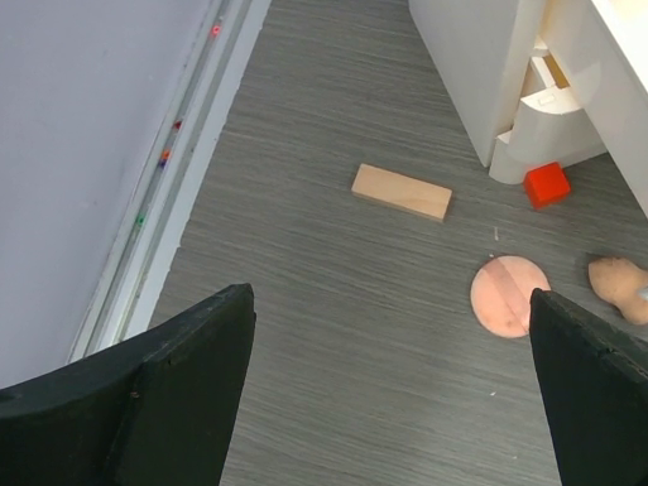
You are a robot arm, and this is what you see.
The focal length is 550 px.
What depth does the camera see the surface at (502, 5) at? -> 0.249 meters
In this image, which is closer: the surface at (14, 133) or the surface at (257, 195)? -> the surface at (14, 133)
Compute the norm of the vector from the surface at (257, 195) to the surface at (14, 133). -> 0.169 meters
